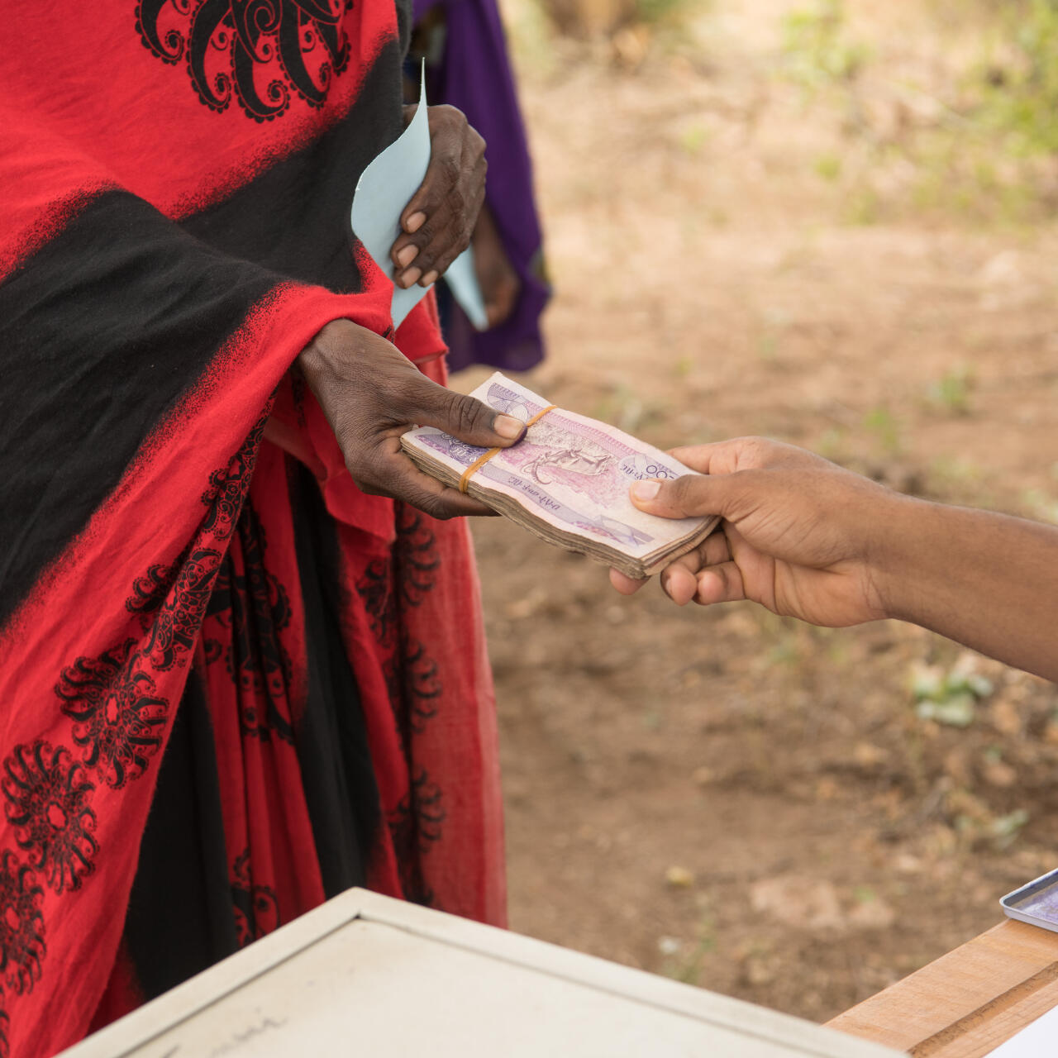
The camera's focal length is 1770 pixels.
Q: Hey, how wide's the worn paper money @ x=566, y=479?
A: 5.7 cm
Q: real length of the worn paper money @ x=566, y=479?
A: 14.0 cm
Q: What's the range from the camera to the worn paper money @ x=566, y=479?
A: 81.2 cm
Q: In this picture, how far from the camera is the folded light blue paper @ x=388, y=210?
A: 83.4 cm
